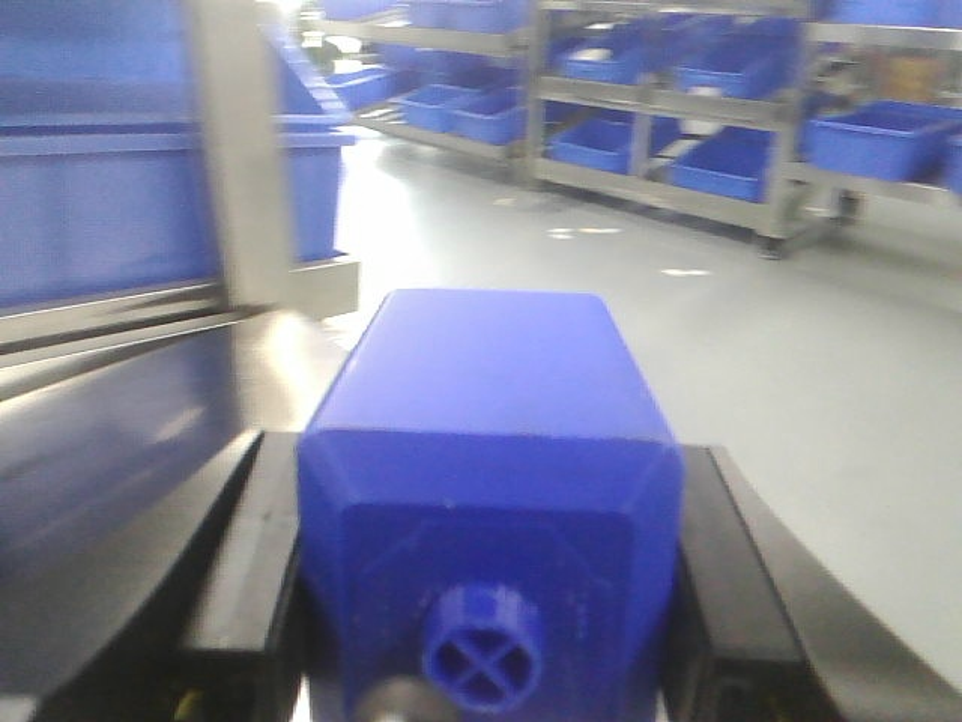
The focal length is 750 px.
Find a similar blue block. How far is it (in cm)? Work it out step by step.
Position in the image: (489, 462)
Opposite edges: (301, 506), (678, 506)
Size in pixels = 678 − 301 = 377 px
Actual size ≈ 4.1 cm
Depth = focal length × actual size / size in pixels = 750 × 4.1 / 377 = 8.2 cm
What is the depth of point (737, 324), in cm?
240.7
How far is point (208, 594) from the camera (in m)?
0.080
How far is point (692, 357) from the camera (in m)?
2.220
